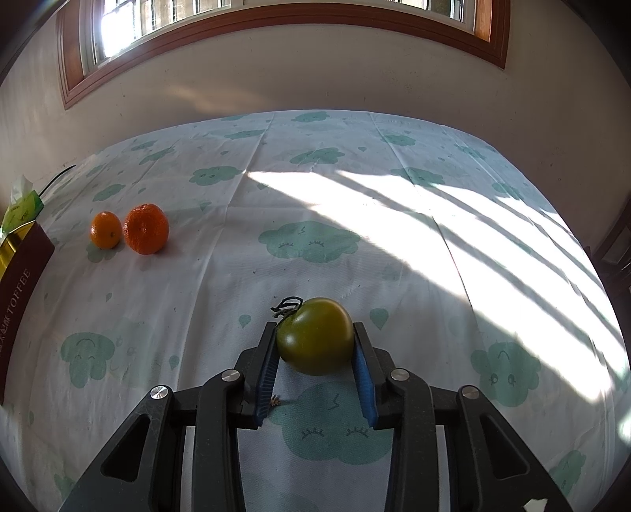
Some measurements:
Tell me if the green tomato @ (316,335) would slide into a 2 cm opening without touching the sides.
=> No.
What is the direct line distance between the green tomato @ (316,335) and the cloud-print tablecloth @ (355,221)?
=> That's roughly 11.7 cm.
Need depth of the cloud-print tablecloth @ (355,221) from the camera.
=> That's 18.8 cm.
